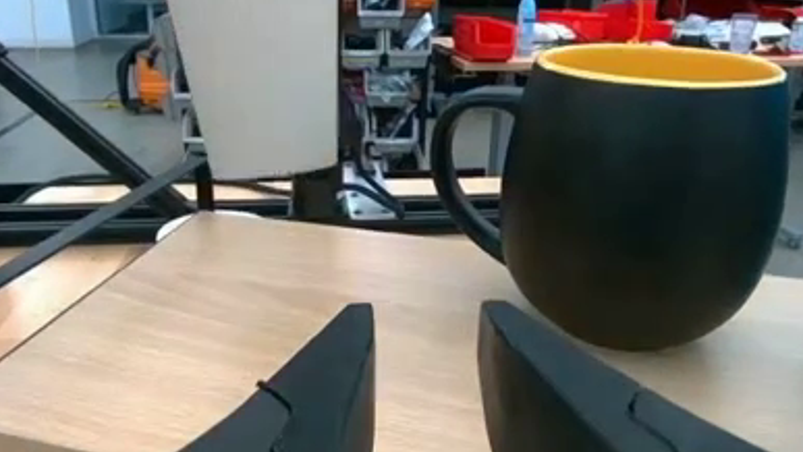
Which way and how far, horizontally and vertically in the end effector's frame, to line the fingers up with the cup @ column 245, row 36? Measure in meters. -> It's 0.06 m left and 0.03 m up.
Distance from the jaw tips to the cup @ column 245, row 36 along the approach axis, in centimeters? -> Something like 18 cm.
